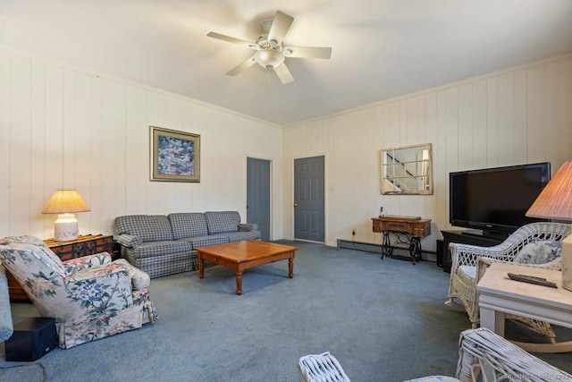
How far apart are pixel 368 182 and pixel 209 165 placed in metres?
3.13

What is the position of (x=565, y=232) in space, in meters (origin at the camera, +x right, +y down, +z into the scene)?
(2.09, 0.31, 2.01)

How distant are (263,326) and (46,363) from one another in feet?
4.84

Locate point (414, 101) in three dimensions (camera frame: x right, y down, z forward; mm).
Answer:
(2233, -1556, 4680)

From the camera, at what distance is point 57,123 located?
353 cm

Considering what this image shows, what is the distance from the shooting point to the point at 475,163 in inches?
161

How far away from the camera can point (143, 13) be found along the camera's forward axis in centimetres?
253

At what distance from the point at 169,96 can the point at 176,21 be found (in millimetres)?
2180

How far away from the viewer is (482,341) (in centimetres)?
109

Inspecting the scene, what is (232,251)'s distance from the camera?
3363 millimetres

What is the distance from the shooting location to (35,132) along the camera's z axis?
133 inches

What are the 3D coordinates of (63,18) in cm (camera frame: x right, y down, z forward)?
(-217, -168, 262)

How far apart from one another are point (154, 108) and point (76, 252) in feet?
8.10

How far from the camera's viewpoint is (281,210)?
6.72 metres

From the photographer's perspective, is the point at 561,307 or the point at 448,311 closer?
the point at 561,307

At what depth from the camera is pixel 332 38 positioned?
2941mm

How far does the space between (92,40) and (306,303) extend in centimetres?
369

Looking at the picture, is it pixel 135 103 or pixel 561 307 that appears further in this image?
pixel 135 103

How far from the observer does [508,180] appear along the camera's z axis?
3.26m

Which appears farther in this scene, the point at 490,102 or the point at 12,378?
the point at 490,102

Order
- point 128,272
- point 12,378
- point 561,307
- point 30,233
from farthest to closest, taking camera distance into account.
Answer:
point 30,233, point 128,272, point 12,378, point 561,307

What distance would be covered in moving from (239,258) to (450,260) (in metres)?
2.97

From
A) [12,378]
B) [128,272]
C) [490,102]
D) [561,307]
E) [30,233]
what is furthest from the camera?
[490,102]
